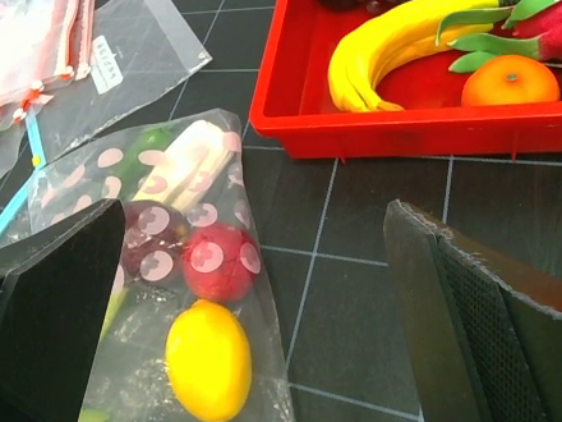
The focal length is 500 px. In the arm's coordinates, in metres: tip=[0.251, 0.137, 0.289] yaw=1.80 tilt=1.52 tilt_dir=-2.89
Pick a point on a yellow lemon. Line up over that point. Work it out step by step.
Yellow lemon: pixel (208, 358)
Spot straight below the gripper: (387, 400)
Offset right in the image: about -0.114 m
Offset up in the image: about 0.023 m
Image right, in the arm's axes = (cos(yaw), sin(yaw)) = (cos(1.80), sin(1.80)) = (-0.227, 0.974)
Image up, in the arm's axes = (-sin(yaw), cos(yaw)) = (-0.974, -0.227)
Move = offset right * image right + offset up * image up = -0.114 * (-0.227, 0.974) + 0.023 * (-0.974, -0.227) = (0.003, -0.116) m
Target = tip + move = (0.251, 0.137) + (0.003, -0.116) = (0.254, 0.021) m
Length of the move = sqrt(0.003^2 + (-0.116)^2) = 0.116 m
Lined up to begin with (within 0.02 m)? 0.116 >= 0.02, so no
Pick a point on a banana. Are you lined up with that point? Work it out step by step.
Banana: pixel (401, 36)
Spot straight below the gripper: (387, 400)
Offset right in the image: about 0.065 m
Offset up in the image: about 0.293 m
Image right, in the arm's axes = (cos(yaw), sin(yaw)) = (cos(1.80), sin(1.80)) = (-0.227, 0.974)
Image up, in the arm's axes = (-sin(yaw), cos(yaw)) = (-0.974, -0.227)
Move = offset right * image right + offset up * image up = 0.065 * (-0.227, 0.974) + 0.293 * (-0.974, -0.227) = (-0.300, -0.003) m
Target = tip + move = (0.251, 0.137) + (-0.300, -0.003) = (-0.049, 0.134) m
Length of the move = sqrt((-0.300)^2 + (-0.003)^2) = 0.300 m
Lined up (within 0.02 m)? 0.300 >= 0.02, so no
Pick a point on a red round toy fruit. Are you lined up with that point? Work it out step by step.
Red round toy fruit: pixel (222, 258)
Spot straight below the gripper: (387, 400)
Offset right in the image: about -0.104 m
Offset up in the image: about 0.096 m
Image right, in the arm's axes = (cos(yaw), sin(yaw)) = (cos(1.80), sin(1.80)) = (-0.227, 0.974)
Image up, in the arm's axes = (-sin(yaw), cos(yaw)) = (-0.974, -0.227)
Move = offset right * image right + offset up * image up = -0.104 * (-0.227, 0.974) + 0.096 * (-0.974, -0.227) = (-0.070, -0.123) m
Target = tip + move = (0.251, 0.137) + (-0.070, -0.123) = (0.181, 0.014) m
Length of the move = sqrt((-0.070)^2 + (-0.123)^2) = 0.142 m
Lined up (within 0.02 m)? 0.142 >= 0.02, so no
